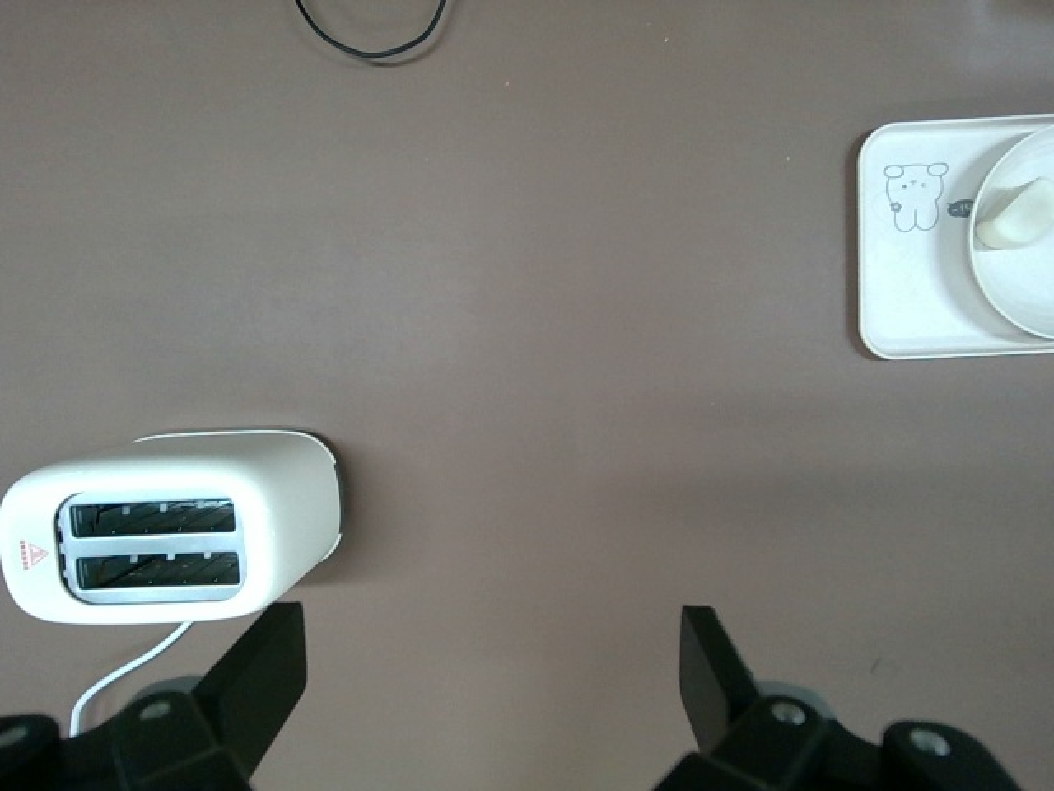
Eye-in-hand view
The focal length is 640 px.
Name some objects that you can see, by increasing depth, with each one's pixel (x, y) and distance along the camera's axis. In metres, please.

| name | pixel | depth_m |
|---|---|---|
| white bread piece | [1026, 216] | 0.599 |
| white rectangular tray | [919, 182] | 0.601 |

